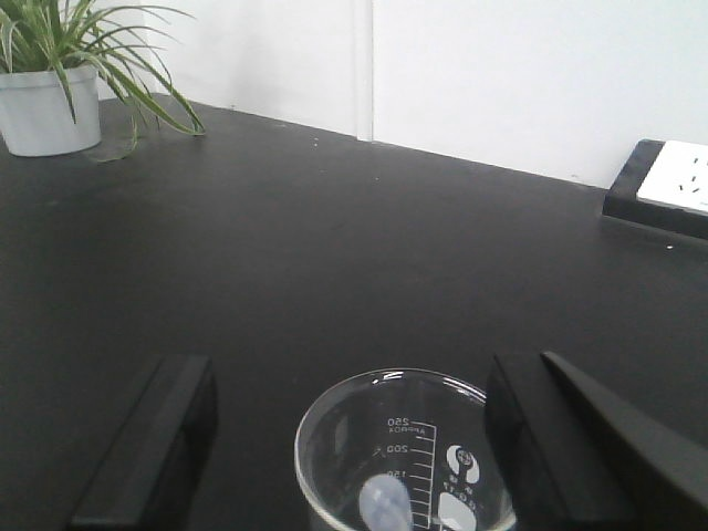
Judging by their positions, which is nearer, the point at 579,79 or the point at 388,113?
the point at 579,79

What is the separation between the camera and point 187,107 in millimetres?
969

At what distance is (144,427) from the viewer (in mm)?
90

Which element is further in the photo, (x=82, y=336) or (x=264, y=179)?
(x=264, y=179)

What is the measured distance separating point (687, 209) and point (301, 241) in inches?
15.18

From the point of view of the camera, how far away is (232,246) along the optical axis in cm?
54.2

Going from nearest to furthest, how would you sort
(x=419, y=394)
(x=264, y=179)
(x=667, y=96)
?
1. (x=419, y=394)
2. (x=667, y=96)
3. (x=264, y=179)

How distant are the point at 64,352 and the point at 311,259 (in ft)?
0.717

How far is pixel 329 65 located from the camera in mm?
937

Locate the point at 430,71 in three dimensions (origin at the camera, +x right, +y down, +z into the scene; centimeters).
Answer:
(11.0, -25.7, 79.9)

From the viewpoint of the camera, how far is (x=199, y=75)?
4.019 ft

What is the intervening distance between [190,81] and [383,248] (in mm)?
909

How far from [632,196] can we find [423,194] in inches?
9.00

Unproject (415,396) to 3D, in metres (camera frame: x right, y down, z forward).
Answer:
(0.023, 0.056, 0.206)

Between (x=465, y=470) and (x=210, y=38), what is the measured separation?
1133 millimetres

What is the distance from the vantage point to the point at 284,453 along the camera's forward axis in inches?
11.57

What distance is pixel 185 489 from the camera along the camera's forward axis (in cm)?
9.4

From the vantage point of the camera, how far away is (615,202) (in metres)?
0.591

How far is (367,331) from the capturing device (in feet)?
1.325

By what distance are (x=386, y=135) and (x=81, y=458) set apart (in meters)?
0.852

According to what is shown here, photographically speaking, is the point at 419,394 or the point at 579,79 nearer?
the point at 419,394

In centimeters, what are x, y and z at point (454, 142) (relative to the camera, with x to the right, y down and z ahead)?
(14.7, -15.7, 81.3)

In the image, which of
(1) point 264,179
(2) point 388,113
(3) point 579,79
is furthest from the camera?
(2) point 388,113
